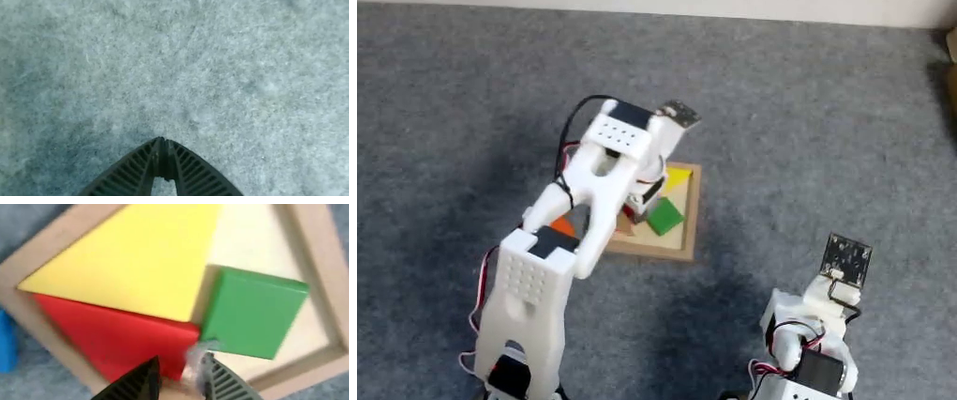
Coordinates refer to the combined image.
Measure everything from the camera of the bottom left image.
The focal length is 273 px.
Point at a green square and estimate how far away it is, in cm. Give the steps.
Pixel: (249, 310)
Opposite edges: (208, 306), (292, 322)
Span in the image = sqrt((292 - 208)**2 + (322 - 306)**2) = 86 px
Physical span ~ 3.5 cm
Distance = focal length * physical span / span in the image = 273 * 3.5 / 86 = 11.1 cm
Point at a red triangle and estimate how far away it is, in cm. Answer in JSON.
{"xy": [113, 338], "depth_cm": 11.9}
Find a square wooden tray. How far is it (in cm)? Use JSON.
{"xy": [308, 240], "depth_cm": 9.8}
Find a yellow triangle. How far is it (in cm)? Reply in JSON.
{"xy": [137, 258], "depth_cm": 10.1}
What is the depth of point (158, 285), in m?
0.106
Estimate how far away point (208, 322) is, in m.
0.114
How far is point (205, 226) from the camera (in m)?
0.095
